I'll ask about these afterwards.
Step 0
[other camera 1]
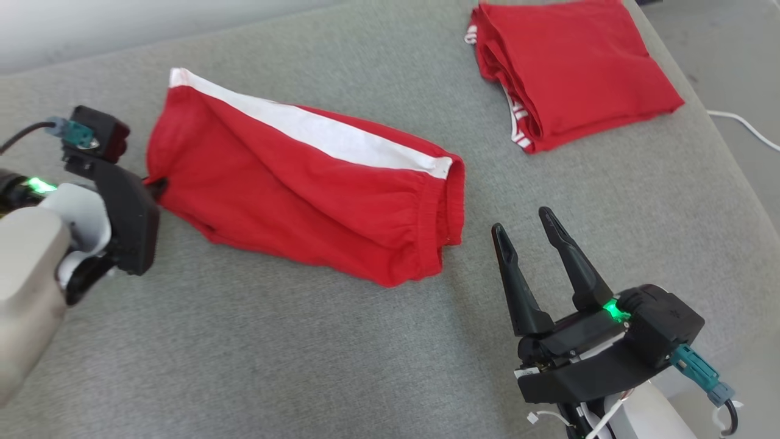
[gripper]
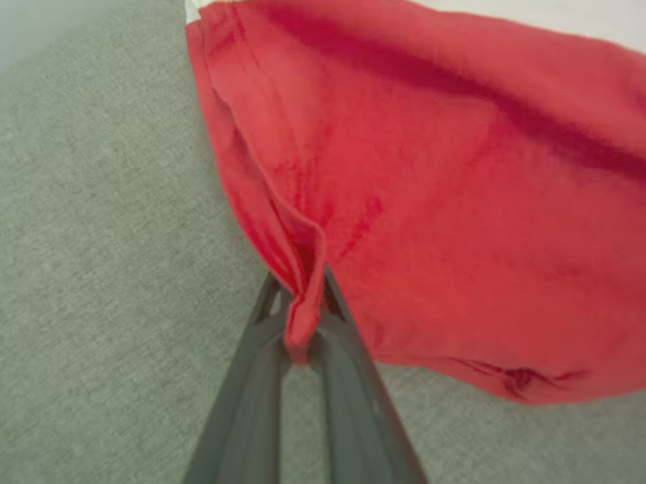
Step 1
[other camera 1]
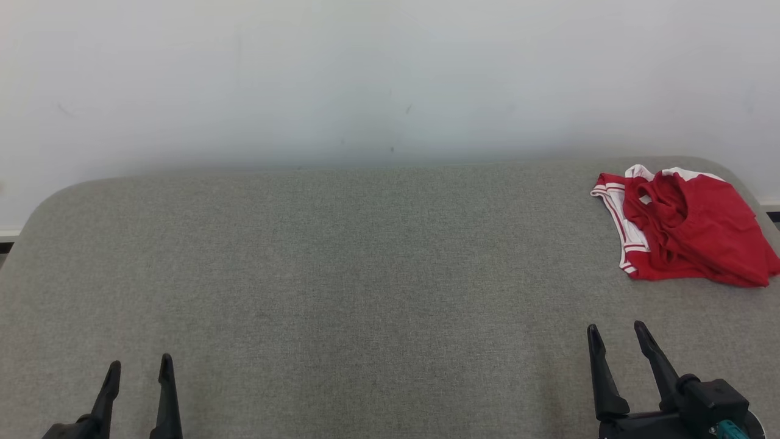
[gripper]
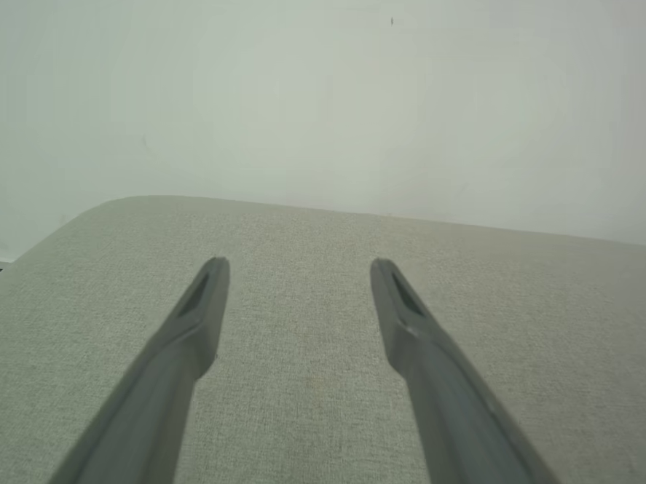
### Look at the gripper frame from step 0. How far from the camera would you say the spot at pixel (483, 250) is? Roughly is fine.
0.14 metres

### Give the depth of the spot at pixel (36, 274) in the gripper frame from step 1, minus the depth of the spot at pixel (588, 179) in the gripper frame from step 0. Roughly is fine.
0.15 metres

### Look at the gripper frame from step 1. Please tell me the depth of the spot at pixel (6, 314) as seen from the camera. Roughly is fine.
0.26 metres

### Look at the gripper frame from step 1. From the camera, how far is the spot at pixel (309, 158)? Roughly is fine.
0.65 metres

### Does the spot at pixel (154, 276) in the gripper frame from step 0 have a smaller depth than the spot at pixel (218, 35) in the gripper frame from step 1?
Yes

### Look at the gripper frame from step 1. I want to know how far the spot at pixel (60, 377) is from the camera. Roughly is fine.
0.21 metres

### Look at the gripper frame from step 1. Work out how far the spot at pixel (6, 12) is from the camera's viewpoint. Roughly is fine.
0.53 metres

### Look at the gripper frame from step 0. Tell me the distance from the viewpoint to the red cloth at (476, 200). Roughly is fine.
0.15 metres

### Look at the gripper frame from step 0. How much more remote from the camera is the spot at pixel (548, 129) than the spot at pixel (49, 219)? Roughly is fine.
0.04 metres

